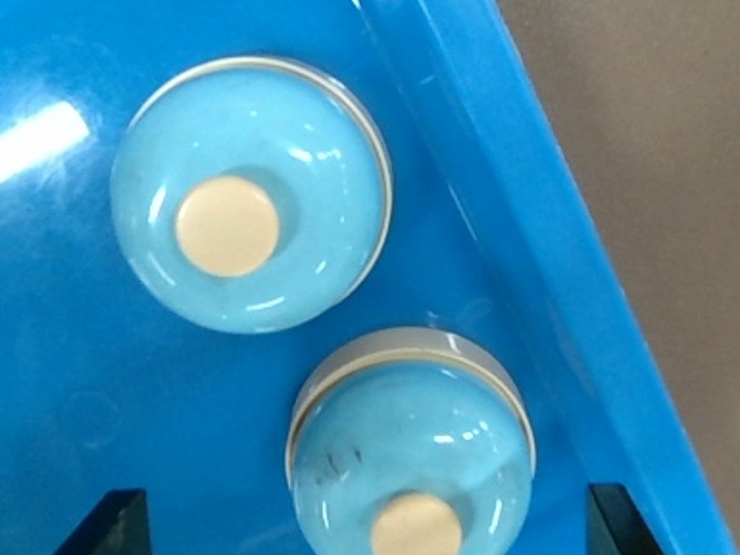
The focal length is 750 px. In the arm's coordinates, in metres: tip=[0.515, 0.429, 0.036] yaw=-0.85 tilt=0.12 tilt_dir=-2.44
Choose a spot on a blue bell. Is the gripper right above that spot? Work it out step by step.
Blue bell: at (412, 486)
Going straight down, the gripper lands at: (366, 500)
Offset right in the image ≈ 0.010 m
Offset up in the image ≈ 0.004 m
Image right, in the arm's axes = (cos(yaw), sin(yaw)) = (cos(-0.85), sin(-0.85)) = (0.660, -0.751)
Image up, in the arm's axes = (-sin(yaw), cos(yaw)) = (0.751, 0.660)
Move = offset right × image right + offset up × image up = 0.010 × (0.660, -0.751) + 0.004 × (0.751, 0.660) = (0.010, -0.005) m
Goal = tip + move = (0.515, 0.429) + (0.010, -0.005) = (0.525, 0.424) m
Length of the move = √(0.010² + (-0.005)²) = 0.011 m
Lined up (within 0.02 m)? 0.011 < 0.02, so yes
